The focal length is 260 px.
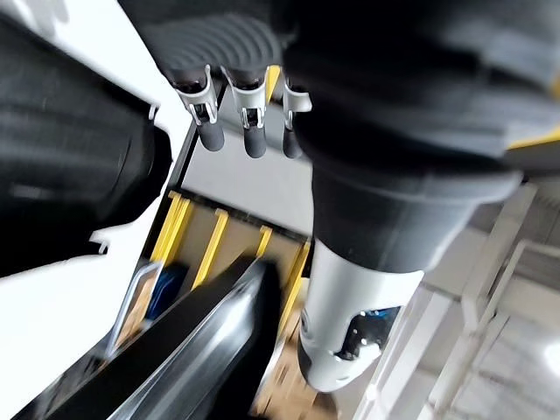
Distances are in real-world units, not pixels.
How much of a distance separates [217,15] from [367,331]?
10.9 centimetres

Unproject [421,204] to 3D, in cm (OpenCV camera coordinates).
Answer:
(2.9, -0.3, 5.9)

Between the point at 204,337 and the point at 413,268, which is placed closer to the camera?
the point at 413,268

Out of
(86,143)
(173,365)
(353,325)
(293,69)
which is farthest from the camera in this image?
(86,143)

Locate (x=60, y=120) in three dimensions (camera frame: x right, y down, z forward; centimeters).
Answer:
(-14.1, -6.0, 16.3)

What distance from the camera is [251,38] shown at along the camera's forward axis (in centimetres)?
7.1

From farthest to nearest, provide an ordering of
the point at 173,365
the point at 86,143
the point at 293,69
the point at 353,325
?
the point at 86,143 > the point at 173,365 > the point at 353,325 > the point at 293,69

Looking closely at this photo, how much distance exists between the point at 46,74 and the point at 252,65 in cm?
14.0

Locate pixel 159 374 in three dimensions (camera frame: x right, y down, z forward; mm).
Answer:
(-59, 72, 120)

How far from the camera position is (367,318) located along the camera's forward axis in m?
0.094

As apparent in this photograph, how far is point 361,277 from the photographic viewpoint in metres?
0.082

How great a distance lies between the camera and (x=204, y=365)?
17.9cm

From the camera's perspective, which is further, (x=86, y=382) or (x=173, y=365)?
(x=173, y=365)

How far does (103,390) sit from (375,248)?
11.9 centimetres

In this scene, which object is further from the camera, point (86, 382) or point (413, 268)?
point (86, 382)

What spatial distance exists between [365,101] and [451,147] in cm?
2.2

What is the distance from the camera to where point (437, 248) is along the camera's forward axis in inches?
2.98

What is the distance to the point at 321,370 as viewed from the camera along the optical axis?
0.430 ft

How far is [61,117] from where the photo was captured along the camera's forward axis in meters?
0.162

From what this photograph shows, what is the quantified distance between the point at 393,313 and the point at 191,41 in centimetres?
10.7

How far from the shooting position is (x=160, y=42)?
0.072 meters

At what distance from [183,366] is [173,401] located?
24mm

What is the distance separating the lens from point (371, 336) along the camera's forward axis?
10.1 centimetres
